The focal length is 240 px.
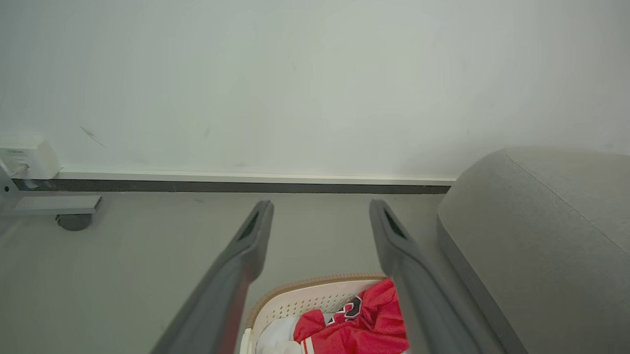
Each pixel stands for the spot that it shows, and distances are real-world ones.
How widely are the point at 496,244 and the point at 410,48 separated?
46.4 cm

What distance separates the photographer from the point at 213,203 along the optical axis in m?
0.680

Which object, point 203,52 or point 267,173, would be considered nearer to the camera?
point 203,52

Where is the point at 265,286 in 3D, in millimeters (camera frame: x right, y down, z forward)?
(-110, 218, 525)

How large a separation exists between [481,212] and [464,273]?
0.524 feet

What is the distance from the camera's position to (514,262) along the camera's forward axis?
43.0 cm

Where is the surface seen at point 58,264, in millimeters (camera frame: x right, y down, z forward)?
(-545, 162, 476)

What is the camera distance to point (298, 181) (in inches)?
28.70

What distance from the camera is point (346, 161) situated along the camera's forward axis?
726mm

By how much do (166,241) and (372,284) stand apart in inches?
18.97

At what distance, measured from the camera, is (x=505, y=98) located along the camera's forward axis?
2.208ft

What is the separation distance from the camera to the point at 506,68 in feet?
2.011

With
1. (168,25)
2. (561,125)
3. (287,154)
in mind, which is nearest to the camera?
(168,25)

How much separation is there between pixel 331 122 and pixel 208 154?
0.338 m

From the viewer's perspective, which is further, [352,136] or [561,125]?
[561,125]

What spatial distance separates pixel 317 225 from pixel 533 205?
18.83 inches

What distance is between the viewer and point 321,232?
0.670 meters

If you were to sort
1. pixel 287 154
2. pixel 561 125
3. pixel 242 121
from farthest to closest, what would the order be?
pixel 561 125 → pixel 287 154 → pixel 242 121

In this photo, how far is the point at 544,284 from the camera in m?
0.380

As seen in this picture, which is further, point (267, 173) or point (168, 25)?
point (267, 173)

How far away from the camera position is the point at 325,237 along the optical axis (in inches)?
25.94

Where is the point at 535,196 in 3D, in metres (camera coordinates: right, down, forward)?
(0.398, 0.015, 0.419)

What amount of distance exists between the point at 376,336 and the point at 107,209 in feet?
2.276
